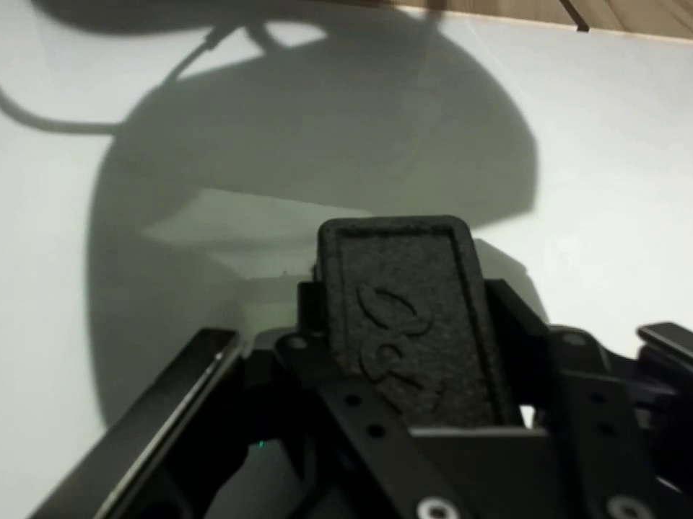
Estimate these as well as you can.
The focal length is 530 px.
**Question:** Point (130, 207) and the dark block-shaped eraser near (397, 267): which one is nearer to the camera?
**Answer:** dark block-shaped eraser near (397, 267)

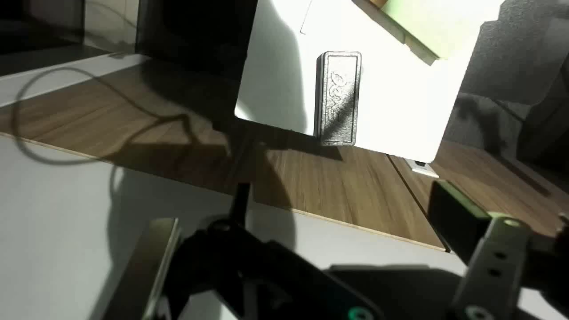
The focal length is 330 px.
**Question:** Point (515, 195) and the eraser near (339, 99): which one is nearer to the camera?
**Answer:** eraser near (339, 99)

